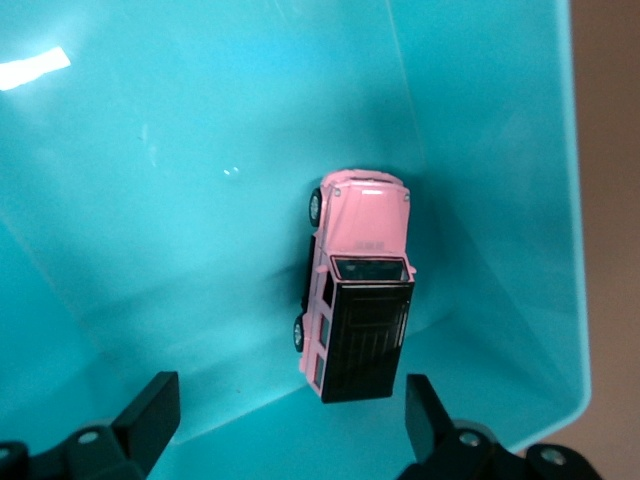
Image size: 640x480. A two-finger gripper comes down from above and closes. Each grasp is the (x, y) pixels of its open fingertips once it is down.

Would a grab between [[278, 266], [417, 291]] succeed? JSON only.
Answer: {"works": true}

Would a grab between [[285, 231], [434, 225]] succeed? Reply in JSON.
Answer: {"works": false, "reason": "blocked"}

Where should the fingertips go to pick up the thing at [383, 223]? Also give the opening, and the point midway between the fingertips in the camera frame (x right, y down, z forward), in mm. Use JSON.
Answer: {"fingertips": [[278, 286], [417, 280]], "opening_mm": 86, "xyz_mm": [17, 24, 221]}

